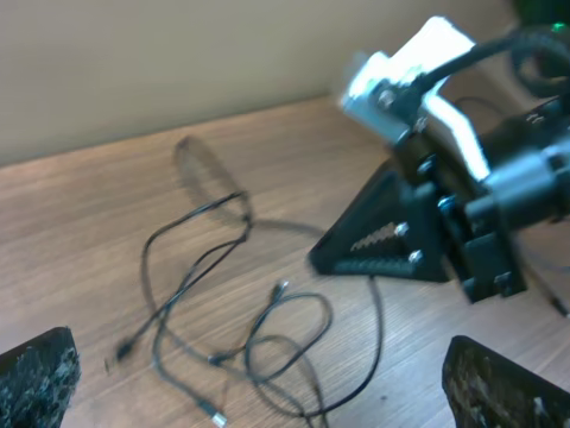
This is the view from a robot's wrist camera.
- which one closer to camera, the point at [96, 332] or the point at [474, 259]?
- The closer one is the point at [474, 259].
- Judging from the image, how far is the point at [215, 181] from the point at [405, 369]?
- 32.5 cm or so.
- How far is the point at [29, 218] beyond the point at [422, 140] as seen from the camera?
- By about 19.4 cm.
